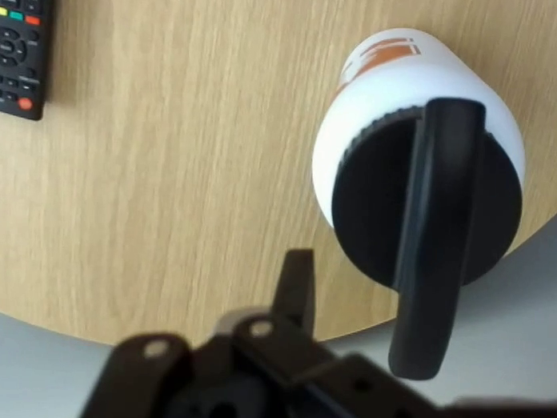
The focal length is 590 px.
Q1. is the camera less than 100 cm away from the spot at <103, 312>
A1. yep

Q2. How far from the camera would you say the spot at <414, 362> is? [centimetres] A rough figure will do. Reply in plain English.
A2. The range from the camera to the spot at <414, 362> is 18 cm.

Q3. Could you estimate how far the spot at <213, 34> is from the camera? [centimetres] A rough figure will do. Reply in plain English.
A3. From where the picture was taken, the spot at <213, 34> is about 44 cm away.

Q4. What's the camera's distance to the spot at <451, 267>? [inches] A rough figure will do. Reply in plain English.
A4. The spot at <451, 267> has a depth from the camera of 7 in.

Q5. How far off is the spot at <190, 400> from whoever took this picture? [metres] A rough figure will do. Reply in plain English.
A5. The spot at <190, 400> is at a depth of 0.11 m.

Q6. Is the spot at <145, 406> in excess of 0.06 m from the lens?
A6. yep

